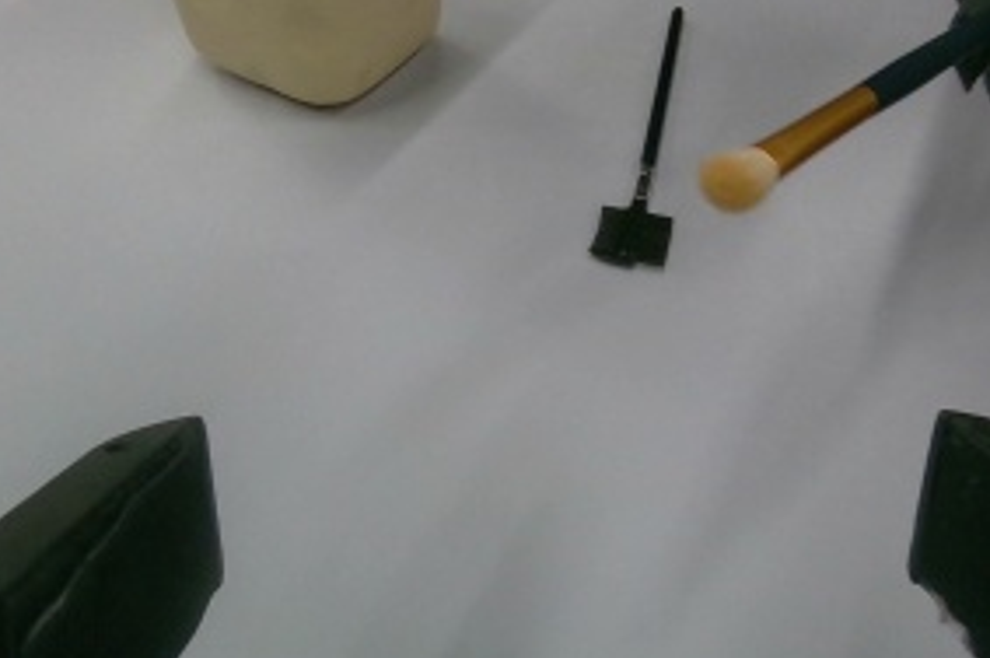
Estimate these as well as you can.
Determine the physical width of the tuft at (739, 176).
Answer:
1.3 cm
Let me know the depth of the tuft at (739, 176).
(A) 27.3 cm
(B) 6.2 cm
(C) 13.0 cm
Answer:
(C)
